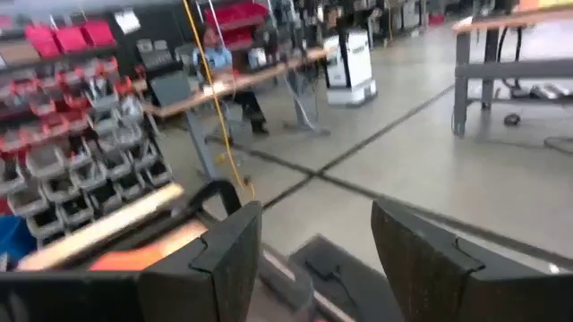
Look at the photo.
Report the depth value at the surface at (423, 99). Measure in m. 3.17 m
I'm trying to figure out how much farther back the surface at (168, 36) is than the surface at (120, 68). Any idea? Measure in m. 2.53 m
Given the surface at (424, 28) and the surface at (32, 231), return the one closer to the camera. The surface at (32, 231)
